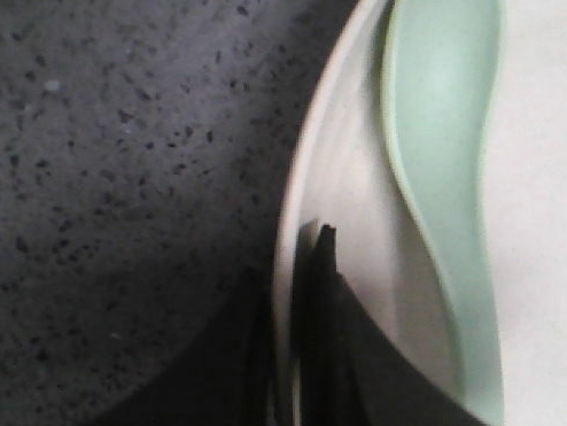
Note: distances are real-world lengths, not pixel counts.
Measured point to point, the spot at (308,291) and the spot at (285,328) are 0.4 inches apart.
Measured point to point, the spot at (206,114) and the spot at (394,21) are 1.9 inches apart.
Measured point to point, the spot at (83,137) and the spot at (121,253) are 1.0 inches apart.
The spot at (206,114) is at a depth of 5.1 inches.
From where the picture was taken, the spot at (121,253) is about 5.0 inches away.
